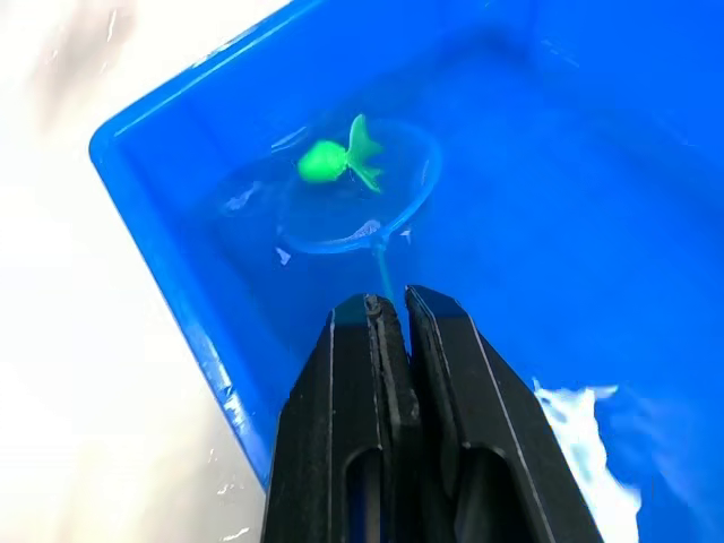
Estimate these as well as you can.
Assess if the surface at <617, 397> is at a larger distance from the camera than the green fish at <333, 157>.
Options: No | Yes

No

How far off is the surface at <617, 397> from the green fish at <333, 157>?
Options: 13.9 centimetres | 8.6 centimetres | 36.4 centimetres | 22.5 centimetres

13.9 centimetres

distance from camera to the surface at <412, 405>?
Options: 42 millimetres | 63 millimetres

63 millimetres

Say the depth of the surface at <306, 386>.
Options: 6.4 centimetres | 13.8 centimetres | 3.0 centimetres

6.4 centimetres

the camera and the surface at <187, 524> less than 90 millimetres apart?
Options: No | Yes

No

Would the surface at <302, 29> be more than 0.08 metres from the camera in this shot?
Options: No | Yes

Yes

